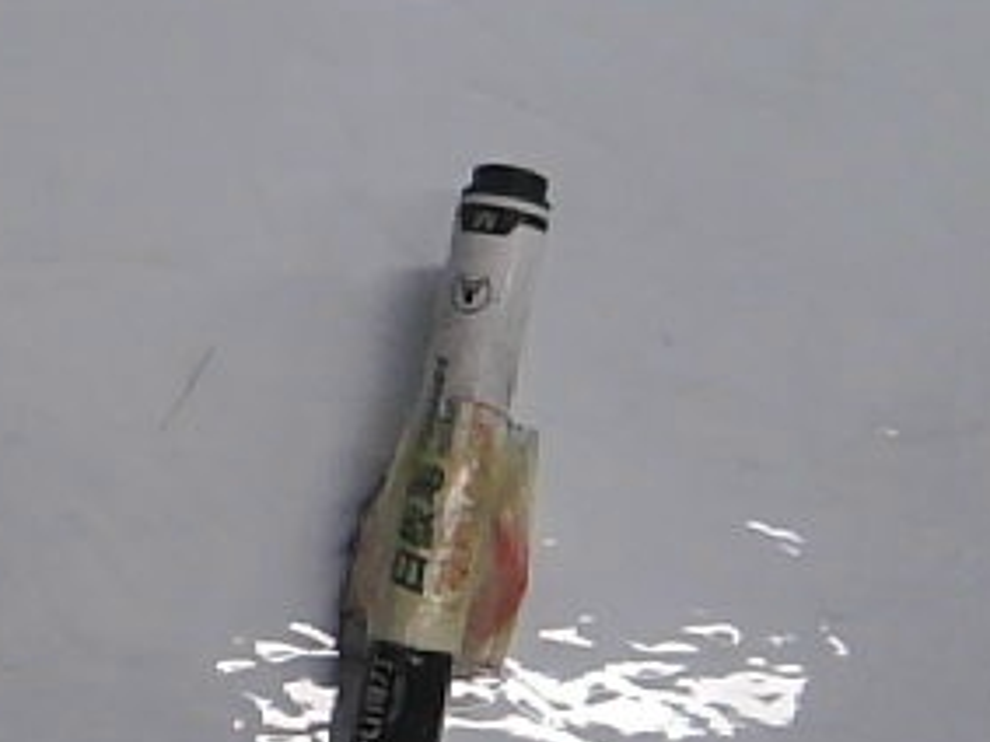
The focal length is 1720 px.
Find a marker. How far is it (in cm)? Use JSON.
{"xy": [442, 558], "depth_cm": 27.5}
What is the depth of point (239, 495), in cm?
29.9
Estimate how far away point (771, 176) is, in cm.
31.1
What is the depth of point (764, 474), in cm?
30.7
